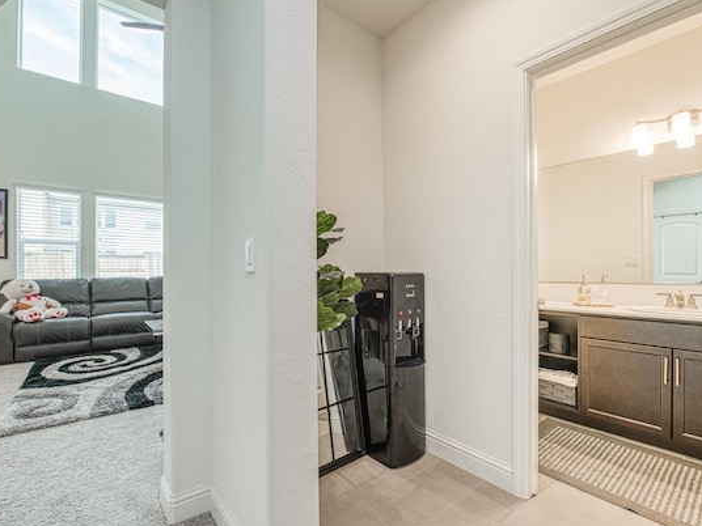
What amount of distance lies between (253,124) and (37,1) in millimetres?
6297

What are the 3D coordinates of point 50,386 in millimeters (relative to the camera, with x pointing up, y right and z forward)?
(-1119, -2724, 3071)

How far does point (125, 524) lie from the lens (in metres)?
1.48

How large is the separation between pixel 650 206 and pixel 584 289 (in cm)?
78

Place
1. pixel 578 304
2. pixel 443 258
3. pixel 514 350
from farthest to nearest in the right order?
pixel 578 304, pixel 443 258, pixel 514 350

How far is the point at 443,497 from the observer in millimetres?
1766

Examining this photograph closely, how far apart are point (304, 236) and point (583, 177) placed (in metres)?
2.95

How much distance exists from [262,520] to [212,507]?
56cm

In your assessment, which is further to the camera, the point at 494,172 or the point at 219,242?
the point at 494,172

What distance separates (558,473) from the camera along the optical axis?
200 centimetres

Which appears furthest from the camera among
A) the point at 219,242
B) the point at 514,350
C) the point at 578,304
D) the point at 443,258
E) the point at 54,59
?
the point at 54,59

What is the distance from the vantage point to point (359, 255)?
245cm

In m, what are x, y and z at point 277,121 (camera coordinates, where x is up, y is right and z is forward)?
(0.47, -0.25, 1.15)

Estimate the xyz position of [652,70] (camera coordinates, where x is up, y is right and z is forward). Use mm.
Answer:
(1453, 2263, 2732)

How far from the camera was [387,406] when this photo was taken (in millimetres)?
2040

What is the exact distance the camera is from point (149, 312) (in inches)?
197

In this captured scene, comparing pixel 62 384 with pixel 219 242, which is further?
pixel 62 384

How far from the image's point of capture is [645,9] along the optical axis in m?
1.47

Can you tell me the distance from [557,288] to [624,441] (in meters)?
1.28

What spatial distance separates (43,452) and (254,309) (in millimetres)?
1983

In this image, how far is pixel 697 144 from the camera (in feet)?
8.44

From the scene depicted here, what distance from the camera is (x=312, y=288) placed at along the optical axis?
1255 mm
